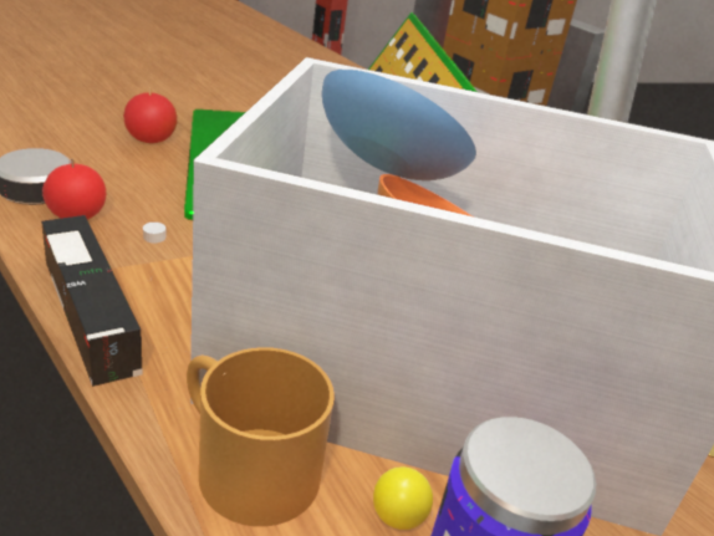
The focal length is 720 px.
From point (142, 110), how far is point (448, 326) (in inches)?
24.61

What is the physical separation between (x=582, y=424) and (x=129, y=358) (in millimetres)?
360

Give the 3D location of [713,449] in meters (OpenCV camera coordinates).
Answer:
(0.309, 0.158, 0.635)

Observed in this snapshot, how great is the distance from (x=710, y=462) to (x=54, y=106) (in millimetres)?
956

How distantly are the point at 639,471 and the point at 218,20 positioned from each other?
133.0 cm

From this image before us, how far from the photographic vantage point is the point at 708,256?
1.854ft

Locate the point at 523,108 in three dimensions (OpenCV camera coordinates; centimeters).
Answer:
(15.1, -14.5, 66.1)

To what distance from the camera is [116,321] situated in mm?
590

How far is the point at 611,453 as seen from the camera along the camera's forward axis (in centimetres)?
52.0

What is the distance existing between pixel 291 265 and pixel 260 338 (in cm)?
7.3

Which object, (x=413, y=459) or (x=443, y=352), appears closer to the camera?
(x=443, y=352)

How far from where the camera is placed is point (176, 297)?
2.336 ft

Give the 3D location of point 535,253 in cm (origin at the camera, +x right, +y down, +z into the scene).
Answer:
(11.1, -0.9, 45.4)

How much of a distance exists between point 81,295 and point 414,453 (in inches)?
12.15

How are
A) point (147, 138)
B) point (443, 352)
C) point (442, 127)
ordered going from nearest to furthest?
1. point (443, 352)
2. point (442, 127)
3. point (147, 138)

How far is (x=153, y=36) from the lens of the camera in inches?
55.04

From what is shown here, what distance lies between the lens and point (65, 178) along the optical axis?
2.516 ft

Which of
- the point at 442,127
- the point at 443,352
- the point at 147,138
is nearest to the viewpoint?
the point at 443,352

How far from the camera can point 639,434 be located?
50.6cm

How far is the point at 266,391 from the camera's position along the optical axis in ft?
1.818

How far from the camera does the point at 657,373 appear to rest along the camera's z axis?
47.8 cm
